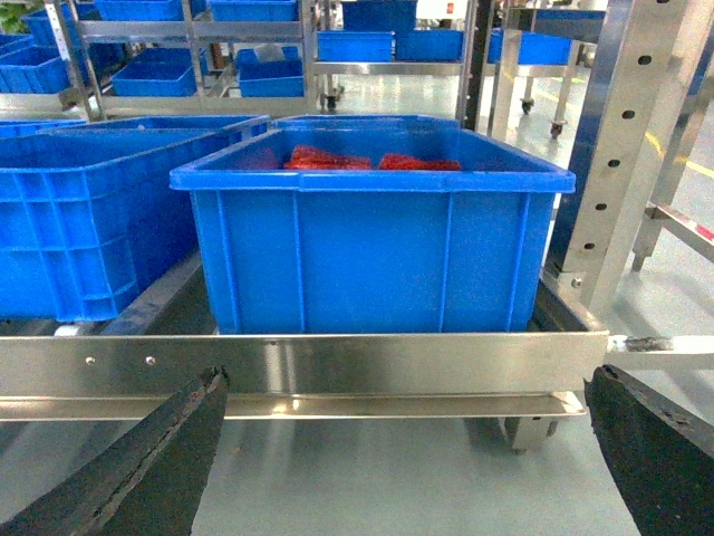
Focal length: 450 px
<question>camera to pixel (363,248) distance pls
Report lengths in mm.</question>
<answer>~402 mm</answer>
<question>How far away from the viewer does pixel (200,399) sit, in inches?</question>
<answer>~3.3 in</answer>
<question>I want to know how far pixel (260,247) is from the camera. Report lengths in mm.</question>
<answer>~404 mm</answer>
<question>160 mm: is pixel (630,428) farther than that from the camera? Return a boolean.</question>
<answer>false</answer>
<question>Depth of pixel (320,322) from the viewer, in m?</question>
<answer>~0.438 m</answer>
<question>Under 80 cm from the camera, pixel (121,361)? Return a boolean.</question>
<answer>true</answer>
